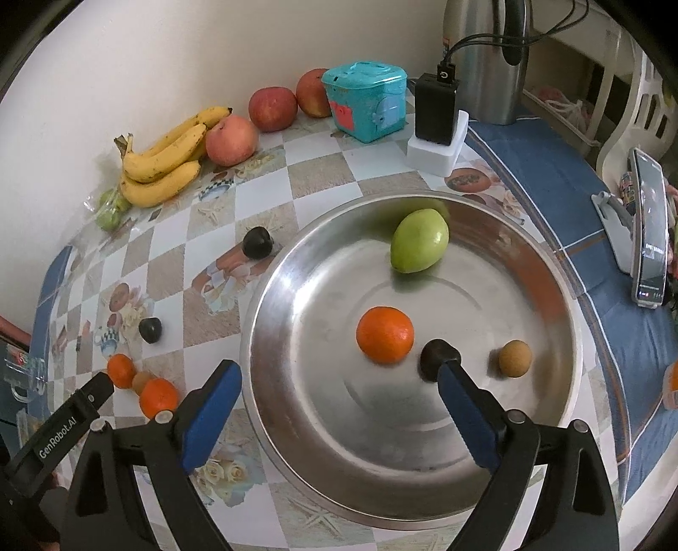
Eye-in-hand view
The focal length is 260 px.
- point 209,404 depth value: 7.7 cm.
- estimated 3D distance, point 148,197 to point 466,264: 41.6 cm.
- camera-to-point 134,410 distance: 18.9 cm.
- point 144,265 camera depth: 26.3 cm.
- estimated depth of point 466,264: 18.9 cm.
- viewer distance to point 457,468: 13.0 cm.
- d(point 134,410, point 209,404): 22.0 cm.
